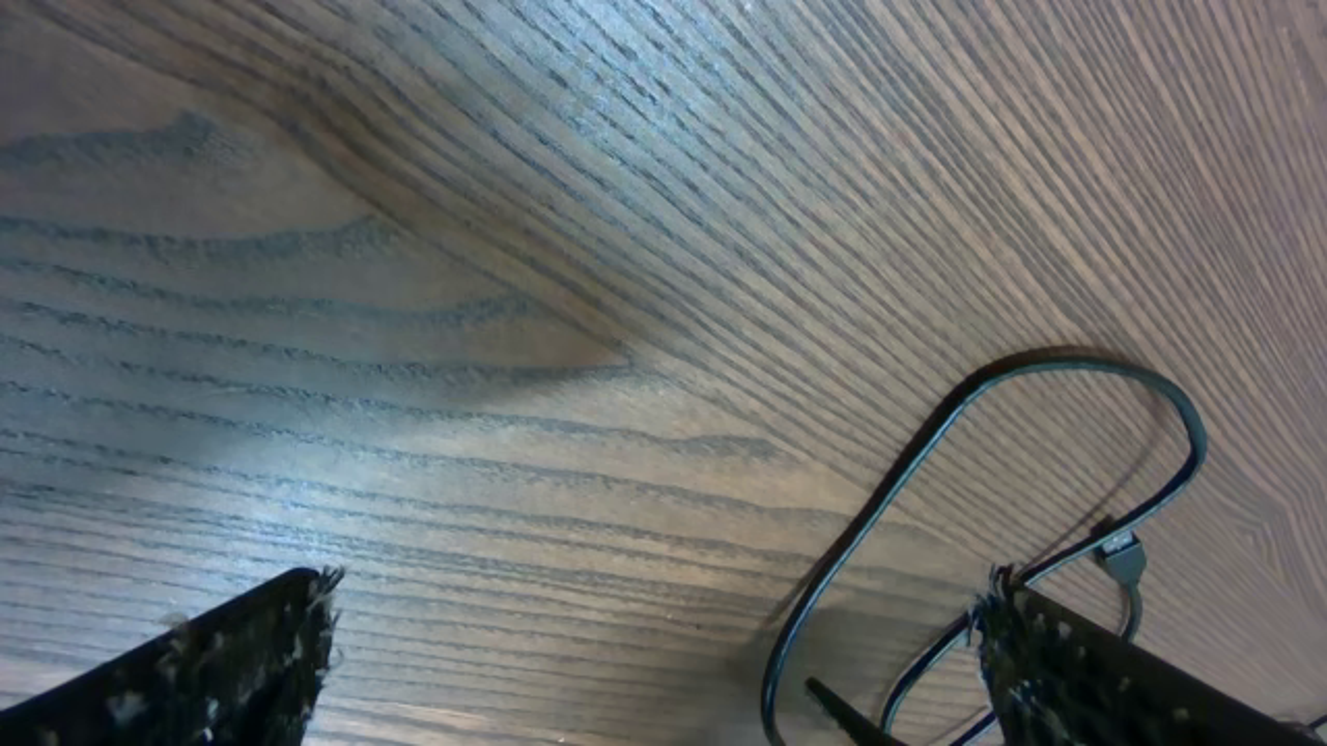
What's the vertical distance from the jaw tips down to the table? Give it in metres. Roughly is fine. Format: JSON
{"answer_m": 0.07}

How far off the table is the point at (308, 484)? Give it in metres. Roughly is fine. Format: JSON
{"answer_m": 0.00}

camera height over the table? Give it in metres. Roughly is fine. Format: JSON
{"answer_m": 0.14}

